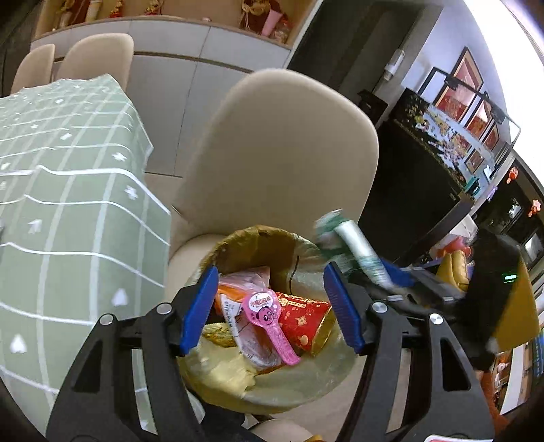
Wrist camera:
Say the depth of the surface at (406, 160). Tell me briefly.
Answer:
I'd say 1.340 metres.
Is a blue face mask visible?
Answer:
no
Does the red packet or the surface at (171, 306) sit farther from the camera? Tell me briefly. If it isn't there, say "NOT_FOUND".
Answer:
The red packet, I'd say.
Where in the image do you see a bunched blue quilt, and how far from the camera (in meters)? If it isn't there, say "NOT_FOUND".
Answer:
NOT_FOUND
